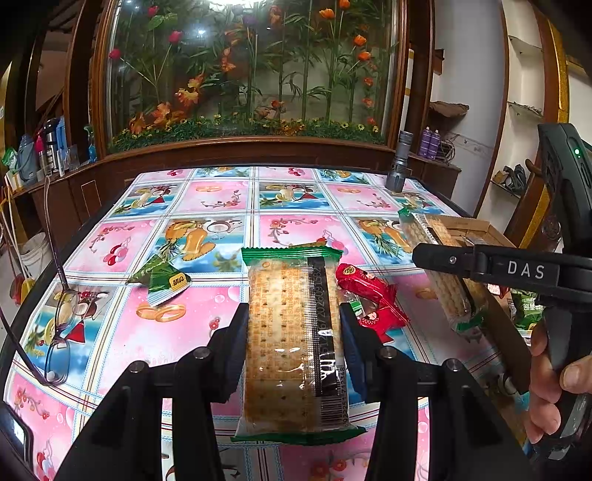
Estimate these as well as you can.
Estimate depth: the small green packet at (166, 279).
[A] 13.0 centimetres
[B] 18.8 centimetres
[B]

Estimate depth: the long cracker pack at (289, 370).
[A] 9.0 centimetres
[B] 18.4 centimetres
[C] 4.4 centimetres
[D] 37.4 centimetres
[A]

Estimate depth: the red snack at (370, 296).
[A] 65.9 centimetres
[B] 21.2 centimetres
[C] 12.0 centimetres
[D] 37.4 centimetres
[B]

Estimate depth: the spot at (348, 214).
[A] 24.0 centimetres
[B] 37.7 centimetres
[B]

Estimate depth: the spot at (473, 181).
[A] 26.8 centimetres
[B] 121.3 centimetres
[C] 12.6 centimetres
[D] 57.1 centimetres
[B]

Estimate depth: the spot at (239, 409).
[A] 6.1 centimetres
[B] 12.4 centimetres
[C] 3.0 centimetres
[B]

